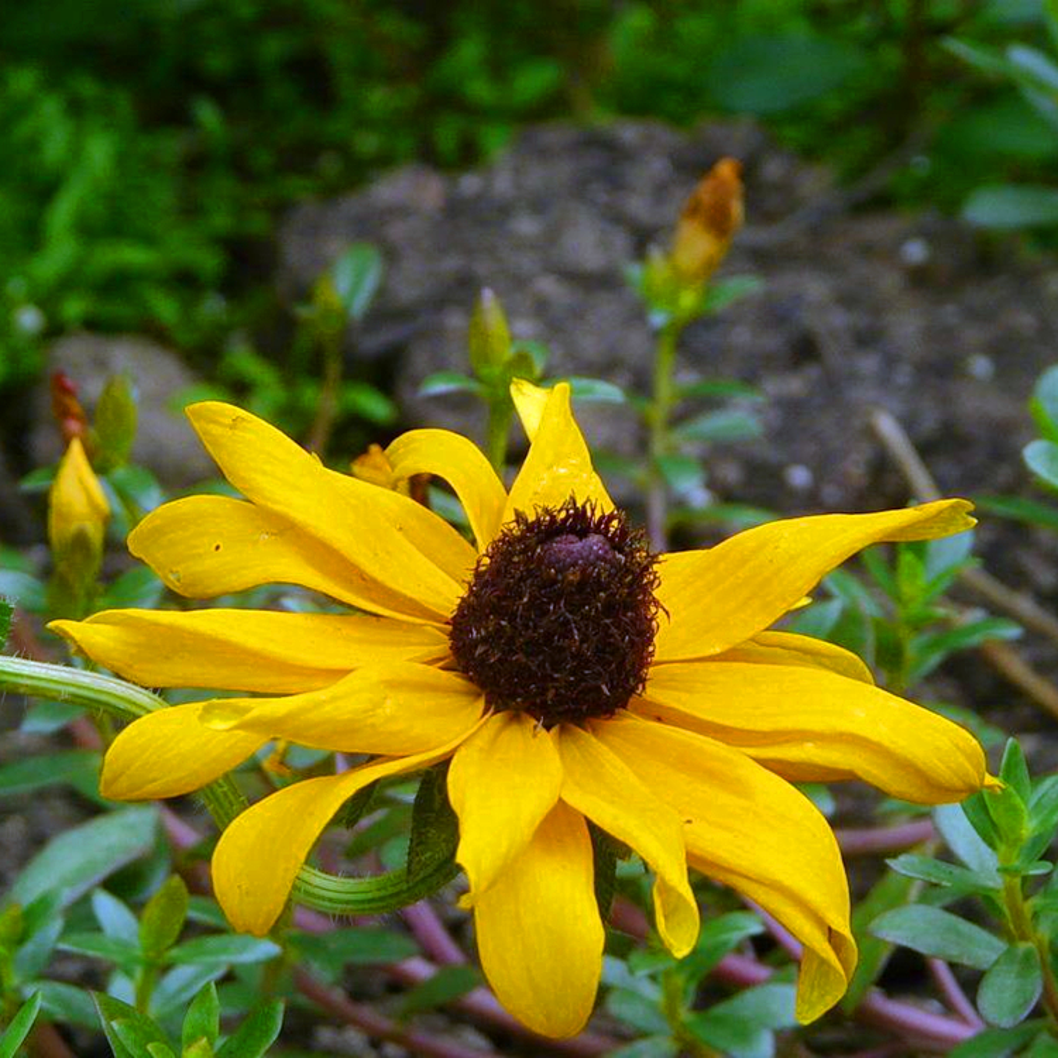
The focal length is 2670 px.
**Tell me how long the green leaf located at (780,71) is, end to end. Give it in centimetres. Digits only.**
2.6

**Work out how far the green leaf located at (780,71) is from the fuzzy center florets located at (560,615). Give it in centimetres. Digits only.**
22.1

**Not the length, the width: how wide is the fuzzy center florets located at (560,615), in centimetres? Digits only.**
1.8

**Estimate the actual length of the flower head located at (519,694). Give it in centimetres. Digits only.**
7.1

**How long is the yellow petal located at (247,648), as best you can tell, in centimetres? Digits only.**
3.0

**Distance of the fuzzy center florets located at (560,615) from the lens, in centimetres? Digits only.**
21.1

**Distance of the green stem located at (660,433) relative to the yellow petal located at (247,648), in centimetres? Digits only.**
11.1

